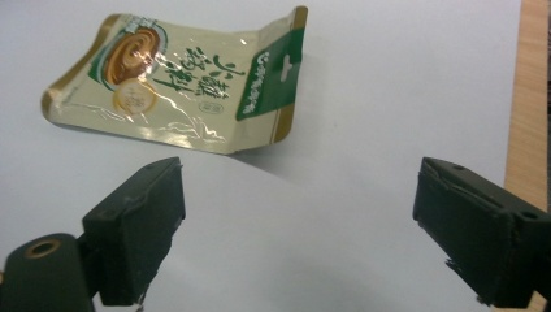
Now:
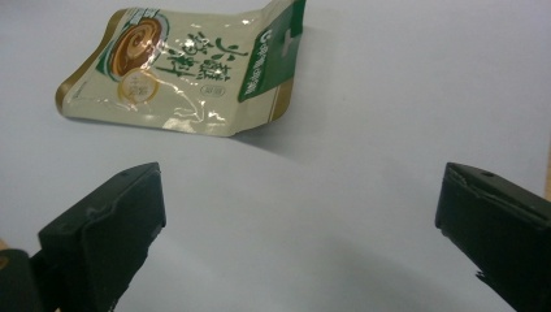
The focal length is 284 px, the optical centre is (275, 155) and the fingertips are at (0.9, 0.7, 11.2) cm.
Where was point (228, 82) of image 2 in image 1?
[226, 100]
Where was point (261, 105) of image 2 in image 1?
[261, 127]
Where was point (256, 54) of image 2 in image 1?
[253, 74]
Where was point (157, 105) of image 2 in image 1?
[155, 118]
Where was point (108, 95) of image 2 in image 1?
[102, 104]
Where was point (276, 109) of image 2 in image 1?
[277, 132]
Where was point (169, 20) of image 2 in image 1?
[167, 32]
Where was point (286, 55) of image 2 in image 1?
[286, 80]
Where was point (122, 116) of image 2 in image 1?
[117, 126]
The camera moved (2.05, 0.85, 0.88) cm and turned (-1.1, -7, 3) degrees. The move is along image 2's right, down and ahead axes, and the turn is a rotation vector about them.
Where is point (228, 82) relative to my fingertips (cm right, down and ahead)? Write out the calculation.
In image 1: (226, 100)
Lens distortion: small
With the camera's turn undone = (226, 100) rotated by (1.1, 7, -3) degrees = (258, 97)
Shift in x = 258 - 228 = 30 px
Pixels from centre = 258 - 275 = -17 px
Depth = (focal length * move right - pixels from centre * move ahead) / shift = (284 * 2.05 - (-17) * 0.88) / 30 = (582.2 - (-14.96)) / 30 = 597.16 / 30 = 19.9 cm
Right of the camera = (x - centre x) * depth / focal length = (228 - 275) * 19.9 / 284 = -3.3 cm
Down from the camera = (y - centre y) * depth / focal length = (82 - 155) * 19.9 / 284 = -5.1 cm
Offset = (right, down, depth) - fingertips = (-3.3, -5.1, 19.9) - (0.9, 0.7, 11.2) = (-4.2, -5.8, 8.7) cm
Between the fingers? no
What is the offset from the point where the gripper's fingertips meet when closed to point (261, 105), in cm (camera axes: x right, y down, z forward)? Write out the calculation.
In image 1: (261, 127)
Lens distortion: small
With the camera's turn undone = (261, 127) rotated by (1.1, 7, -3) degrees = (294, 121)
Shift in x = 294 - 261 = 33 px
Pixels from centre = 294 - 275 = 19 px
Depth = (focal length * move right - pixels from centre * move ahead) / shift = (284 * 2.05 - 19 * 0.88) / 33 = (582.2 - 16.72) / 33 = 565.48 / 33 = 17.1 cm
Right of the camera = (x - centre x) * depth / focal length = (261 - 275) * 17.1 / 284 = -0.8 cm
Down from the camera = (y - centre y) * depth / focal length = (105 - 155) * 17.1 / 284 = -3.0 cm
Offset = (right, down, depth) - fingertips = (-0.8, -3.0, 17.1) - (0.9, 0.7, 11.2) = (-1.7, -3.7, 5.9) cm
Between the fingers? no
